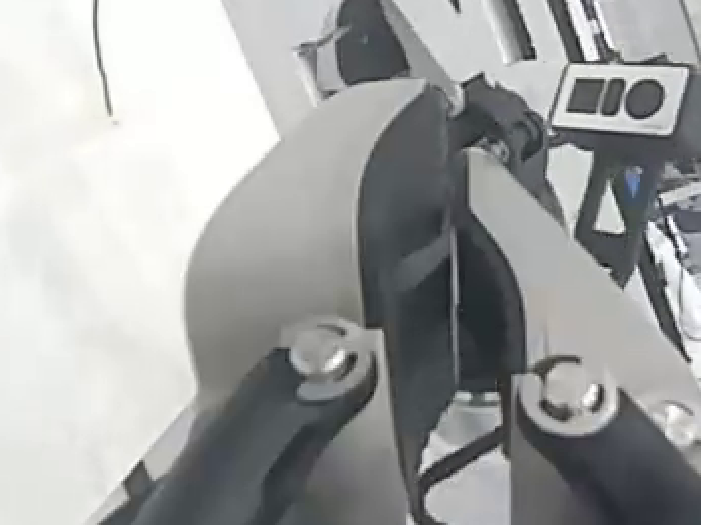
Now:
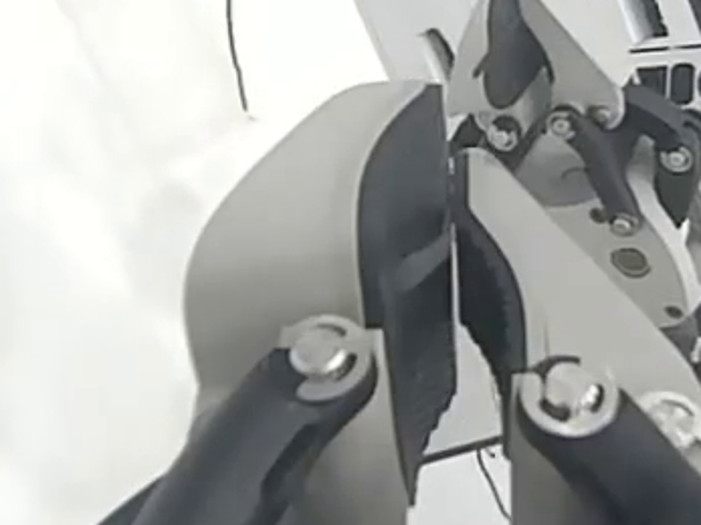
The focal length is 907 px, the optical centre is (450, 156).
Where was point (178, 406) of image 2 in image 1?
[37, 403]
